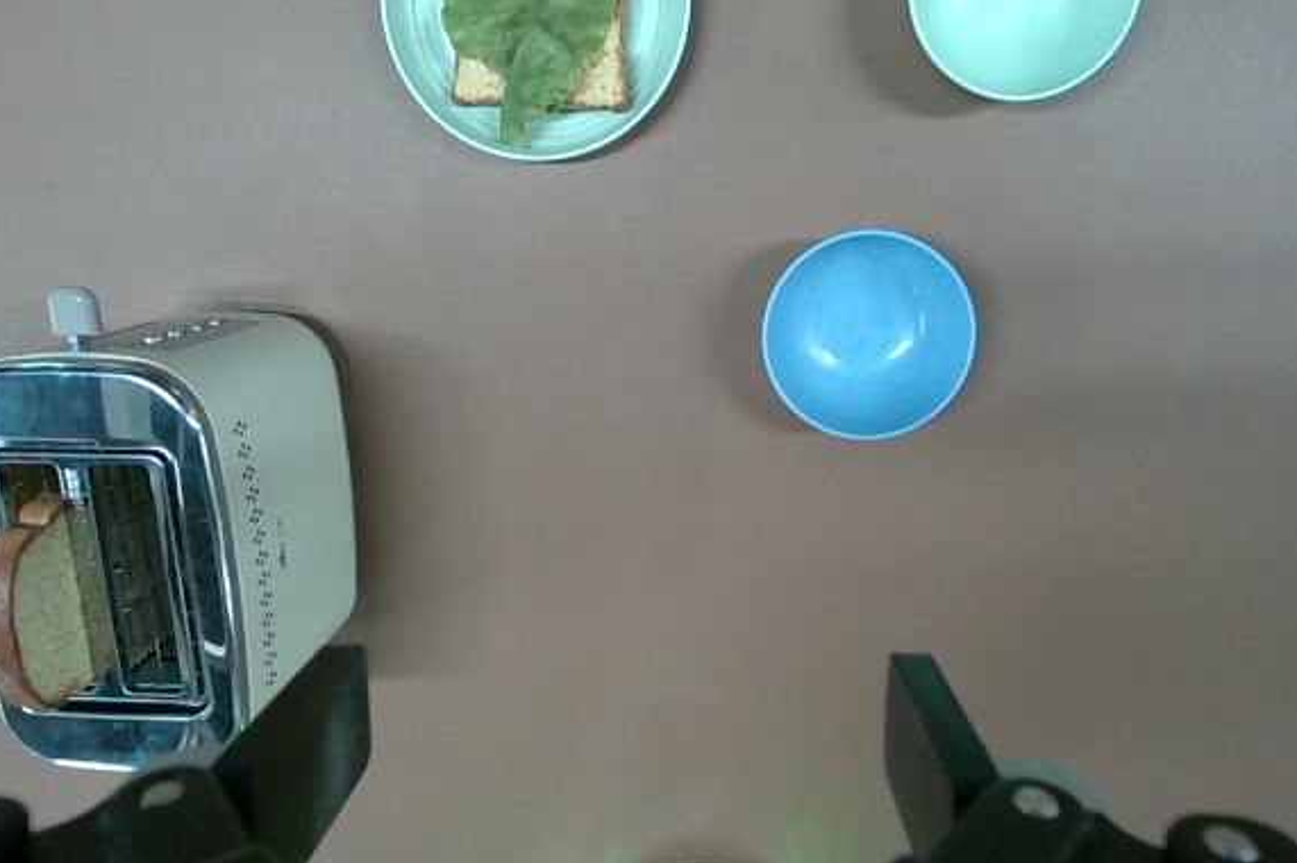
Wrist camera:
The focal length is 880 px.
**Question:** Measure the width of the blue bowl at (871, 312) from the image. In millimeters, please. Roughly is fine. Spell it out.
**Answer:** One hundred thirty-seven millimetres.

**Question:** Give me the range from the camera to the blue bowl at (871, 312). In millimeters, please. Roughly is fine. Spell it out.
**Answer:** Five hundred ninety-six millimetres.

